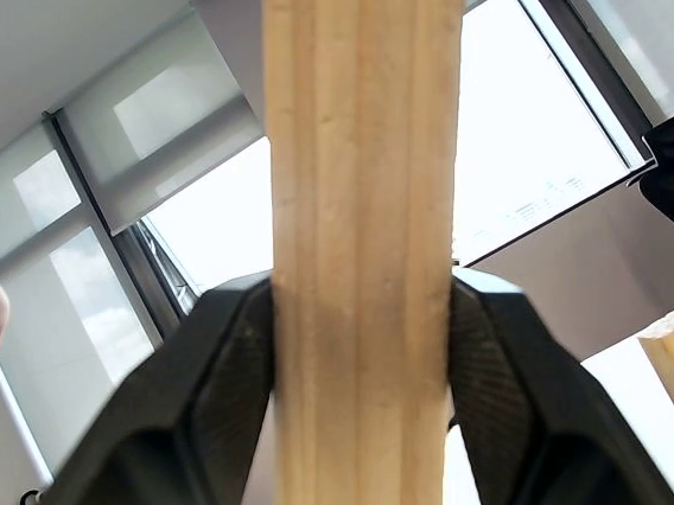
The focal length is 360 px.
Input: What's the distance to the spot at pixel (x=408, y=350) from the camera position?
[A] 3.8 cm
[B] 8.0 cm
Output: B
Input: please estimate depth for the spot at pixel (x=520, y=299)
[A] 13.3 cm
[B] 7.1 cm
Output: B
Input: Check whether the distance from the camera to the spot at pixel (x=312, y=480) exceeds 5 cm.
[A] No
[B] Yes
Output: B
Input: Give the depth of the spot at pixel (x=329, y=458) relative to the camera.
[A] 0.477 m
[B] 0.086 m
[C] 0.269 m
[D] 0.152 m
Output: B
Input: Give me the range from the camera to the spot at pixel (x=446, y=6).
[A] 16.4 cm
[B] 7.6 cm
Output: B
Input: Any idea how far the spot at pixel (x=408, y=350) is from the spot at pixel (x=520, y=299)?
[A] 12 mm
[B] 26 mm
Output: B
